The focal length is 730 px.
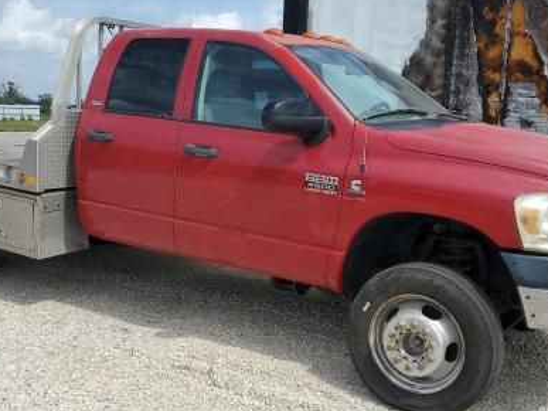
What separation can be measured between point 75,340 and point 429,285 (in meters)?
2.43

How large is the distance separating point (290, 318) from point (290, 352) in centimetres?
76

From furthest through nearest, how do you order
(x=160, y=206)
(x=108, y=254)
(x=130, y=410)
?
1. (x=108, y=254)
2. (x=160, y=206)
3. (x=130, y=410)

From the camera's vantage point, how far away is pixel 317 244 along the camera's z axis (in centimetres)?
439

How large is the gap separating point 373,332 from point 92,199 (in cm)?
246

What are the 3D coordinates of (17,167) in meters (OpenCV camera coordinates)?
(-1.93, -0.28, 5.43)

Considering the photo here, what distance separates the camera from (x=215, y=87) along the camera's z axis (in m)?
4.90

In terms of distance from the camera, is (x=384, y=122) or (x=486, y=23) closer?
(x=384, y=122)

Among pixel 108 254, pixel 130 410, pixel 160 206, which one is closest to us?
pixel 130 410

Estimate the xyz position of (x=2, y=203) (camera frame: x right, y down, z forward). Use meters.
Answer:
(-2.13, -0.02, 5.64)

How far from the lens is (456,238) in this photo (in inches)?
166

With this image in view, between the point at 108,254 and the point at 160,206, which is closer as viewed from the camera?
the point at 160,206

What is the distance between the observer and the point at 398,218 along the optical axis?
166 inches

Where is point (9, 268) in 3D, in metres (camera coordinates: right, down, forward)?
(-2.50, 0.59, 6.79)

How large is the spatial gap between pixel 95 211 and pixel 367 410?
2579mm

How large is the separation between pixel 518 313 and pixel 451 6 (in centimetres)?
431

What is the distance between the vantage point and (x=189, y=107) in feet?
16.2

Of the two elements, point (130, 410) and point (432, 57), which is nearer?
point (130, 410)

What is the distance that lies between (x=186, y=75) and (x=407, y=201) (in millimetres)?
1864

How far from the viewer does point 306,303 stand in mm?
5973

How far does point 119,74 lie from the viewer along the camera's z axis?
17.6ft

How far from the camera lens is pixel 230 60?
487 centimetres

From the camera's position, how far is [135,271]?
674 cm
